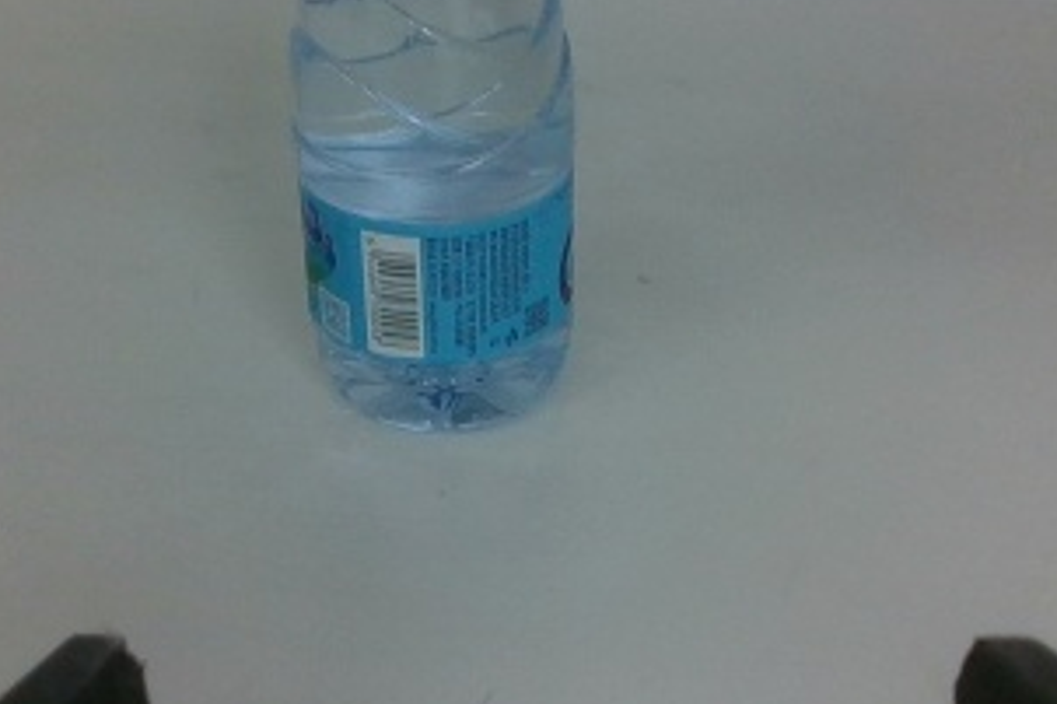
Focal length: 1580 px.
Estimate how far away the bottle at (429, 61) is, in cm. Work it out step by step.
Physical span ≈ 6.1 cm
Opposite edges: (292, 61), (568, 61)
Span in the image = 568 − 292 = 276 px
Depth = focal length × physical span / span in the image = 1580 × 6.1 / 276 = 34.9 cm
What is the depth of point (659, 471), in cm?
38.6
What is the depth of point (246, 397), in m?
0.413
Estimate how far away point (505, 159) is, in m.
0.350
